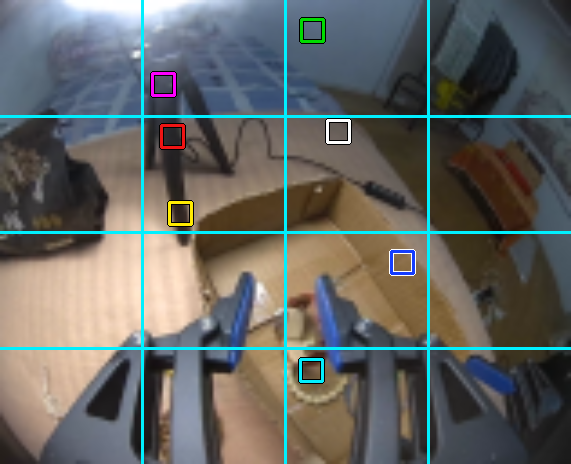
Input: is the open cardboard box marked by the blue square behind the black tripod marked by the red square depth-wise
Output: Yes
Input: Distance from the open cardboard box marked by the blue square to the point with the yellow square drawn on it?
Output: 22.5 cm
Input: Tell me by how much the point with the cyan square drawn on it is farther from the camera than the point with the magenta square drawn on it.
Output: 4.0 cm
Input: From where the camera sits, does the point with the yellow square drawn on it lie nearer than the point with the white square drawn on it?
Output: Yes
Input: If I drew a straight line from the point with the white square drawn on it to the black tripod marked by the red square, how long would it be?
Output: 34.6 cm
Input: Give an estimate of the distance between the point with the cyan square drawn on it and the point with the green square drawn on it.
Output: 169.4 cm
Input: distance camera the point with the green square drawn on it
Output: 105.5 cm
